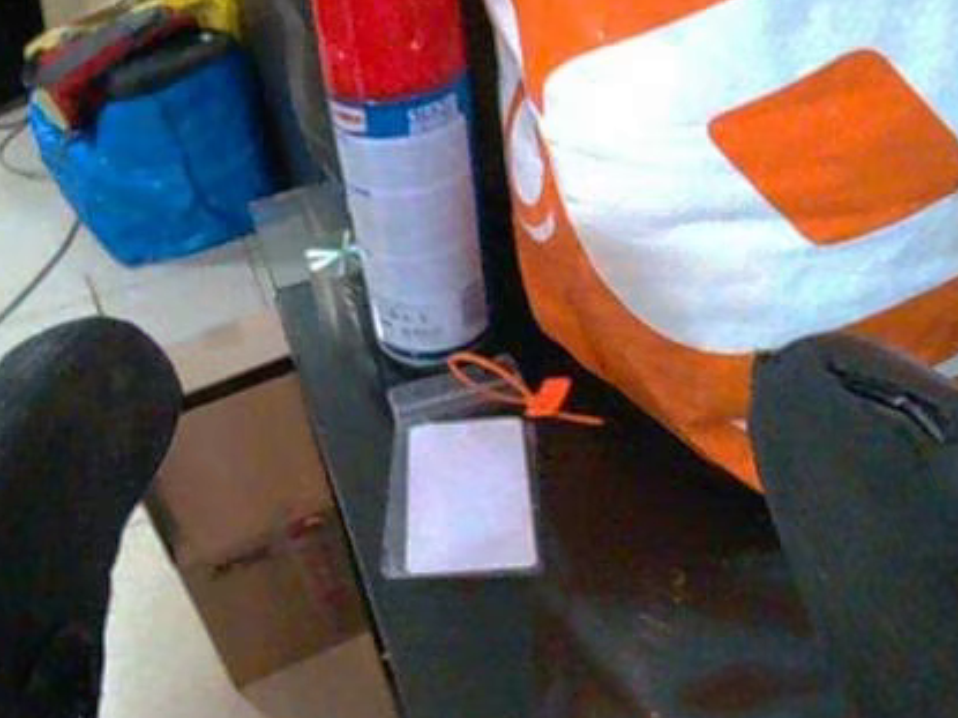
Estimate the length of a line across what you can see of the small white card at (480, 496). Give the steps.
Actual size ~ 5.0 cm
Edges: (407, 496), (529, 496)
Size in pixels = 529 - 407 = 122 px
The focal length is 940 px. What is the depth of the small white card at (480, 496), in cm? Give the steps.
Depth = focal length * actual size / size in pixels = 940 * 5.0 / 122 = 38.5 cm
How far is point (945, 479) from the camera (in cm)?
7.1
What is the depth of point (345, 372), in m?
0.462
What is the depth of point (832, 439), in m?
0.083
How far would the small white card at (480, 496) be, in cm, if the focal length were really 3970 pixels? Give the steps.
Depth = focal length * actual size / size in pixels = 3970 * 5.0 / 122 = 162.7 cm
